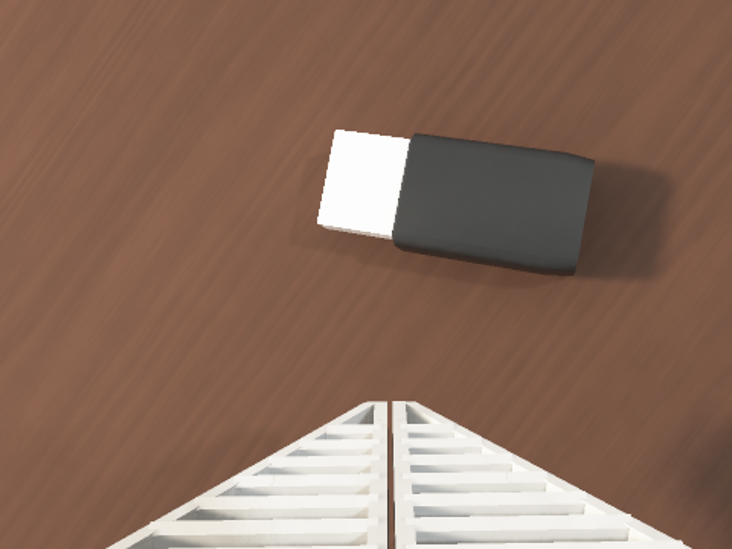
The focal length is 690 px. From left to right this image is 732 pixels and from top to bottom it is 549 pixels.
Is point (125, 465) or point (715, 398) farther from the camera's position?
point (125, 465)

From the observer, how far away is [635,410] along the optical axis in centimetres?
14.9

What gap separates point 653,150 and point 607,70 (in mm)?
21

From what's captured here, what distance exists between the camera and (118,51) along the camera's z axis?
0.624 feet

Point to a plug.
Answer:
(461, 199)

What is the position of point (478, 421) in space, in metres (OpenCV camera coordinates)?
(0.026, 0.033, 0.157)

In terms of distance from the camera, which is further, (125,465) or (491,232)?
(125,465)

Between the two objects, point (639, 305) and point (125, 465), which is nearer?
point (639, 305)

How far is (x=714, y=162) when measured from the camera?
15.0 cm

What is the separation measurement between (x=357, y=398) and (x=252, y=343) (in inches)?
1.17

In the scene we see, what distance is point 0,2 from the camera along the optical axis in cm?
20.1

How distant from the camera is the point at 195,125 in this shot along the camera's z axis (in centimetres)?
18.2

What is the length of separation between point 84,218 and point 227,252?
42mm

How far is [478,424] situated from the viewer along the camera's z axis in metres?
0.157

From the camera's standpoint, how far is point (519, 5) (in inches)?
6.46

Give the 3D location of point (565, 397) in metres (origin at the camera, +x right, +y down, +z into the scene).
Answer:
(0.044, 0.027, 0.153)

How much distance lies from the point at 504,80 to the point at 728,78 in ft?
0.162

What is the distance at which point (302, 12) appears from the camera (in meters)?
0.178
